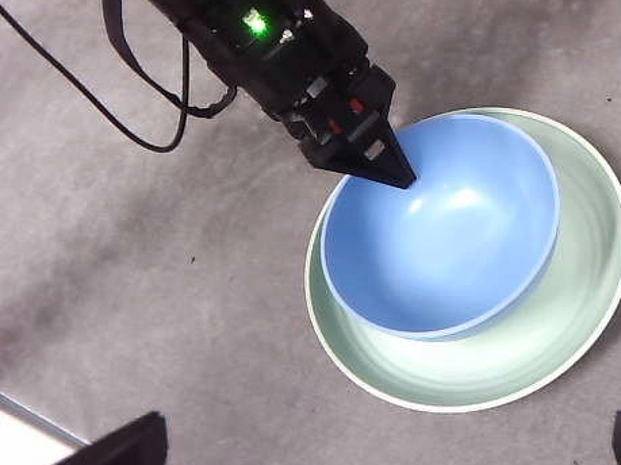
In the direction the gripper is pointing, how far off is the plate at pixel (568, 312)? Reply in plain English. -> 0.213 m more.
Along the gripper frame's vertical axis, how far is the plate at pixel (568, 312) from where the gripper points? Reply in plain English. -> Move 0.069 m down.
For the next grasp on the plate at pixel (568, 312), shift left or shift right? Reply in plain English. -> Right, that's it.
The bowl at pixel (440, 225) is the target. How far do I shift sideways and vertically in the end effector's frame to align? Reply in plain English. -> It's 0.032 m right and 0.035 m down in the gripper's frame.
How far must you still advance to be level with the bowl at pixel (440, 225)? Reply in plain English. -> Approx. 0.275 m.
